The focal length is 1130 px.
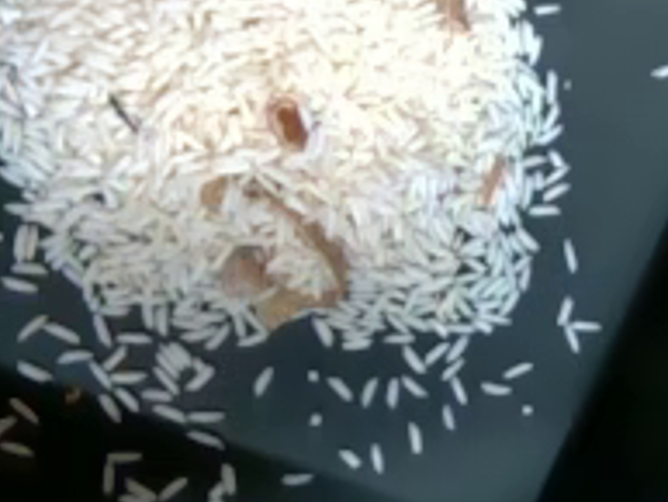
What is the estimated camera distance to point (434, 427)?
23.8 cm

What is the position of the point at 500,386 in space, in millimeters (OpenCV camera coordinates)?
(36, 29, 236)

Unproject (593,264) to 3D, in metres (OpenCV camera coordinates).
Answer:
(0.054, 0.003, 0.229)

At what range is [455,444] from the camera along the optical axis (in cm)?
23.9

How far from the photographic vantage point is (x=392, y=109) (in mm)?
220

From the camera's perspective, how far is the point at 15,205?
0.228 metres

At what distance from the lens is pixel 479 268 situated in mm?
229

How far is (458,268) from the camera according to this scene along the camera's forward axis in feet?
0.750

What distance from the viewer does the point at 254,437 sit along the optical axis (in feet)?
0.784

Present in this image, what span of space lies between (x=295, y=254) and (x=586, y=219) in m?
0.059

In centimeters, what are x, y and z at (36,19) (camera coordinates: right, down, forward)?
(-5.1, -4.1, 21.8)

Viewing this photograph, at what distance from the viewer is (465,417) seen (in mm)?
237

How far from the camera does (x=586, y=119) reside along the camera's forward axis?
221 mm
